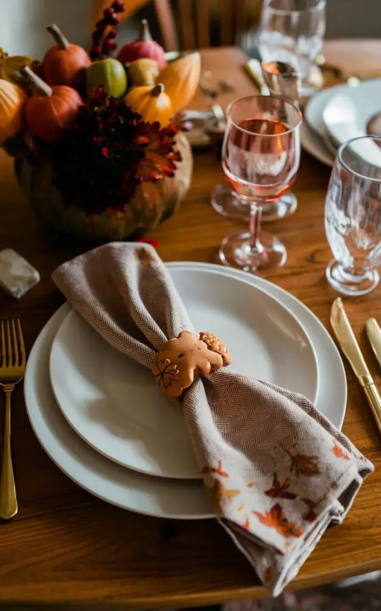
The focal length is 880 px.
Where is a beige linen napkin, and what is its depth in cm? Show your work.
Pixel: (229, 419)
Edges: (92, 250), (322, 534)
Apparent size = √((322 − 92)² + (534 − 250)²) = 365 px
True size ≈ 29.4 cm
Distance = focal length × true size ÷ apparent size = 880 × 29.4 ÷ 365 = 70.9 cm
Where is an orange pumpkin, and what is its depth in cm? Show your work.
Pixel: (49, 107)
Edges: (25, 66), (58, 136)
Apparent size = √((58 − 25)² + (136 − 66)²) = 77 px
True size ≈ 7.5 cm
Distance = focal length × true size ÷ apparent size = 880 × 7.5 ÷ 77 = 85.7 cm
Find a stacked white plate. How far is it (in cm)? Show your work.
Pixel: (137, 414)
Edges: (42, 443), (318, 321)
Apparent size = √((318 − 42)² + (443 − 321)²) = 302 px
True size ≈ 26.6 cm
Distance = focal length × true size ÷ apparent size = 880 × 26.6 ÷ 302 = 77.5 cm
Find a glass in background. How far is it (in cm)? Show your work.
Pixel: (259, 173)
Edges: (251, 271), (265, 96)
Apparent size = √((265 − 251)² + (271 − 96)²) = 176 px
True size ≈ 18.0 cm
Distance = focal length × true size ÷ apparent size = 880 × 18.0 ÷ 176 = 90.0 cm
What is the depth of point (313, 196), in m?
1.036
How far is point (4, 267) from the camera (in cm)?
90.0
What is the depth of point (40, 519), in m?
0.711
